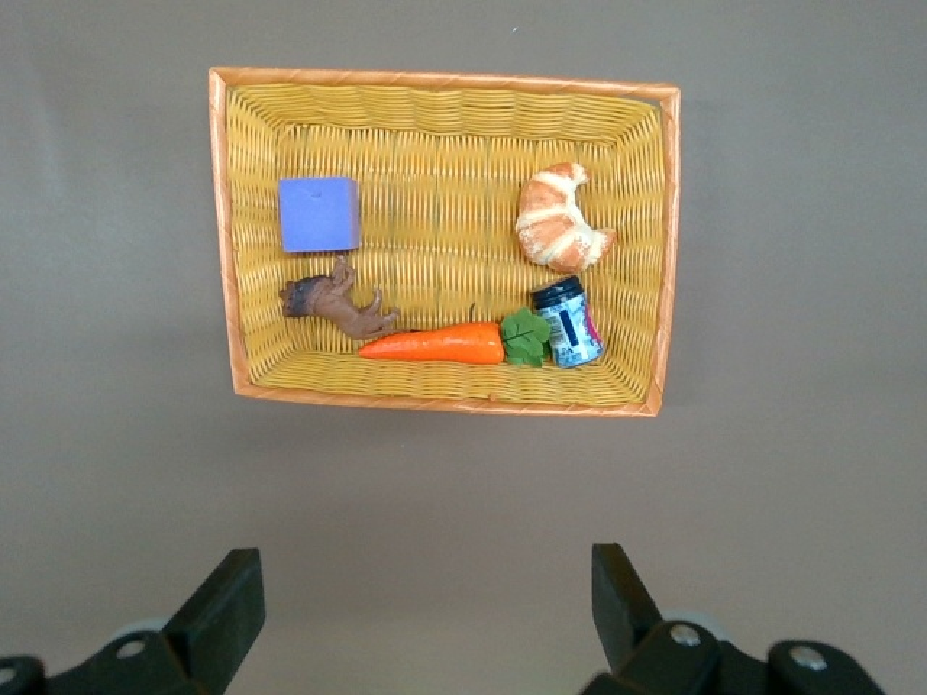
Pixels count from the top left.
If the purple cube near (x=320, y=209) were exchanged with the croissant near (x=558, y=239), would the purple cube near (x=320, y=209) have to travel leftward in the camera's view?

no

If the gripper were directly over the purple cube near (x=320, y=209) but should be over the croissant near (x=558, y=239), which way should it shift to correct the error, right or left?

right

